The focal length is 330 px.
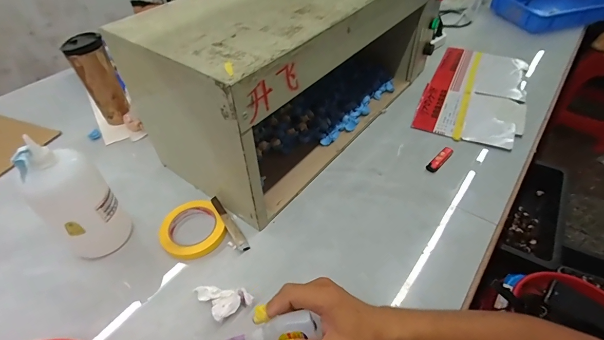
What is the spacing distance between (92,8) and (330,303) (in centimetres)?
209.0

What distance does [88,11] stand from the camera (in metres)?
1.758

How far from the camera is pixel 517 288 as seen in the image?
0.719m

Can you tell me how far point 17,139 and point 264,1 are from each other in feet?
2.154

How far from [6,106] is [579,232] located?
6.507ft

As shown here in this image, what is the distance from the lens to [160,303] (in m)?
0.466

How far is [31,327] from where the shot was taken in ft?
1.491

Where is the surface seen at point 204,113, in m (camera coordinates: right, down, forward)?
(-0.132, -0.076, 0.441)

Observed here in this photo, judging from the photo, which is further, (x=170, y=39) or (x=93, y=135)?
(x=93, y=135)

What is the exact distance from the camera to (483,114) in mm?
750

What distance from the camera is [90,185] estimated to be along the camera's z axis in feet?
1.591

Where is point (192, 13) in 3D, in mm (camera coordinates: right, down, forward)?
(-171, -245, 515)

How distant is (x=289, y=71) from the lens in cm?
43.7

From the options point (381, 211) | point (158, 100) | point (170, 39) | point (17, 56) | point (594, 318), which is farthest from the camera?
point (17, 56)

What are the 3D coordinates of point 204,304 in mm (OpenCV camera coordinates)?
(-140, 193, 470)

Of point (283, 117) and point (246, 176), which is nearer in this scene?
point (246, 176)

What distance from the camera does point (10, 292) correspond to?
19.60 inches

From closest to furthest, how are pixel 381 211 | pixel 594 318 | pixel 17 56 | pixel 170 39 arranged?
1. pixel 170 39
2. pixel 381 211
3. pixel 594 318
4. pixel 17 56

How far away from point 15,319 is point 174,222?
0.800ft

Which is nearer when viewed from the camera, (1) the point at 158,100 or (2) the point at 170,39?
(2) the point at 170,39

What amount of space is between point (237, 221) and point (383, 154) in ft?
1.067

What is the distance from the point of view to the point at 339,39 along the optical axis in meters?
0.495

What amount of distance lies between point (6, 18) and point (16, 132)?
1309 mm
